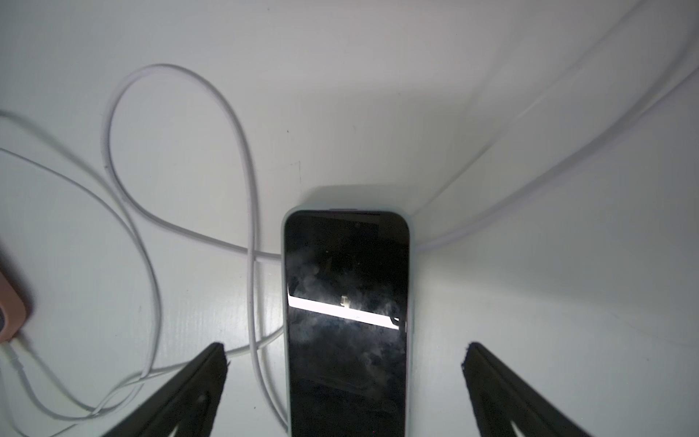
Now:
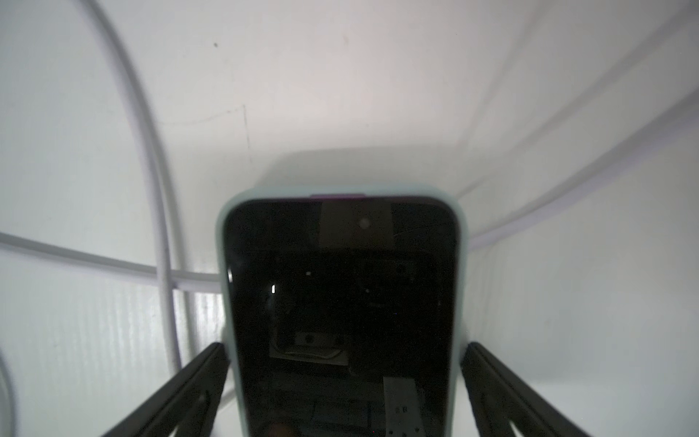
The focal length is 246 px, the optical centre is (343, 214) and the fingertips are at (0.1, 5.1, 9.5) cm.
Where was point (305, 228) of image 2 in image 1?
[328, 231]
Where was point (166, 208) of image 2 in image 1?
[254, 215]
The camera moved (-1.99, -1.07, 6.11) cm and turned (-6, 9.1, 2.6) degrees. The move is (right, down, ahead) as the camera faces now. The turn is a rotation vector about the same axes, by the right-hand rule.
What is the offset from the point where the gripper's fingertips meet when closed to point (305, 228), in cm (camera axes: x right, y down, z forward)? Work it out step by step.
In image 1: (328, 231)
Lens distortion: small, but non-square pixels can throw off triangulation
Estimated depth ≈ 7.8 cm
Right of the camera = (x - centre x) · depth / focal length = (305 - 343) · 7.8 / 246 = -1.2 cm
Down from the camera = (y - centre y) · depth / focal length = (228 - 214) · 7.8 / 246 = 0.4 cm
Offset = (right, down, depth) - fingertips = (-1.2, 0.4, 7.8) - (0.1, 5.1, 9.5) = (-1.3, -4.7, -1.7) cm
If I closed now, would that point be between the fingertips? no
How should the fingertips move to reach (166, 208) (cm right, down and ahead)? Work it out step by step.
In image 1: (254, 215)
Lens distortion: small
Without the rotation = (254, 215) rotated by (6, -9.1, -2.6) degrees = (206, 194)
Parallax in x = 206 - 166 = 40 px
Pixels from centre = 206 - 343 = -137 px
Depth = (focal length · move right - pixels from centre · move ahead) / parallax = (246 · (-1.99) - (-137) · 6.11) / 40 = (-489.54 - (-837.07)) / 40 = 347.53 / 40 = 8.7 cm
Right of the camera = (x - centre x) · depth / focal length = (166 - 343) · 8.7 / 246 = -6.3 cm
Down from the camera = (y - centre y) · depth / focal length = (208 - 214) · 8.7 / 246 = -0.2 cm
Offset = (right, down, depth) - fingertips = (-6.3, -0.2, 8.7) - (0.1, 5.1, 9.5) = (-6.4, -5.3, -0.8) cm
If I closed now, would that point be between the fingertips? no
